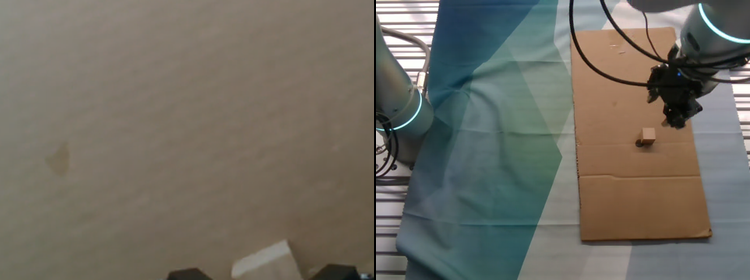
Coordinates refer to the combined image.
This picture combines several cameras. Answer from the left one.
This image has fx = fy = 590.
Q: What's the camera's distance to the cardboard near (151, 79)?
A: 299 millimeters
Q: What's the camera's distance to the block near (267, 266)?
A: 265 millimeters
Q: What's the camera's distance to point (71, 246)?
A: 303 millimeters
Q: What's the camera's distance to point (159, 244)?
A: 299 millimeters
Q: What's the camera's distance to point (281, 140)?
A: 292 millimeters
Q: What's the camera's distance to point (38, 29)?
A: 304 millimeters
